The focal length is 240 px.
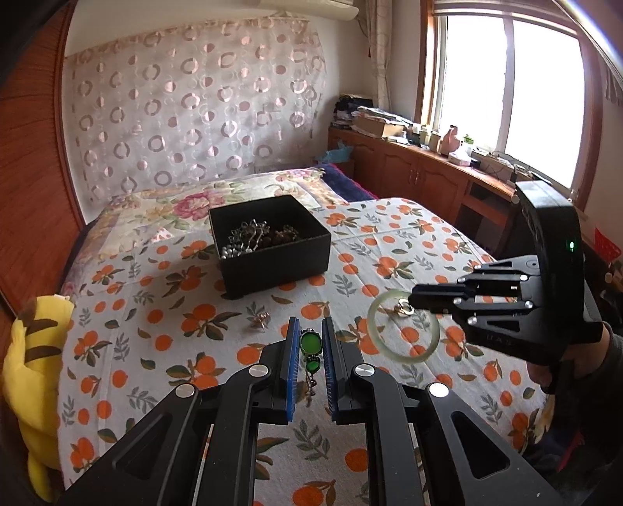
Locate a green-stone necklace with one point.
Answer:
(310, 343)

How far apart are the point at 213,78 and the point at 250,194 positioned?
1.27m

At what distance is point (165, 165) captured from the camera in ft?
5.35

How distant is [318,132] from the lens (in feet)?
6.81

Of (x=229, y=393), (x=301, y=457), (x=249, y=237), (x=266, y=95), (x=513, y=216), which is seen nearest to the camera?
(x=229, y=393)

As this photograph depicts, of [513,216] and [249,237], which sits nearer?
[249,237]

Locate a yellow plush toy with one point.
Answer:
(30,373)

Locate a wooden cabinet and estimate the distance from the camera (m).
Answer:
(421, 171), 1.369 m

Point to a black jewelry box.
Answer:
[269, 243]

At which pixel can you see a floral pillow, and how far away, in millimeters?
(175, 206), 1048 millimeters

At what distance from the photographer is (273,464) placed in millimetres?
131

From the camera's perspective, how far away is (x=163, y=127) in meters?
1.44

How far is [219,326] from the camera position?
0.23m

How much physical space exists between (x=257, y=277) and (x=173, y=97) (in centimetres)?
200.9

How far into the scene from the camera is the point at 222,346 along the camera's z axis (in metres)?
0.21

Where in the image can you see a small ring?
(405, 308)

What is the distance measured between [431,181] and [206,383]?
156.3 centimetres

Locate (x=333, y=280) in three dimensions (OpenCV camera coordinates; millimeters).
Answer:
(28, 19, 296)

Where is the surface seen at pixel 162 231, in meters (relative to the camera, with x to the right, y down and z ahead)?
(-0.577, -0.130, 0.797)

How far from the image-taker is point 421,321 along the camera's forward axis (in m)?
0.25

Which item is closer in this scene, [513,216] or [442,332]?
[442,332]

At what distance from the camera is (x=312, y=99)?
1.83 m

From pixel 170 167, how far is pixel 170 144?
0.21 meters
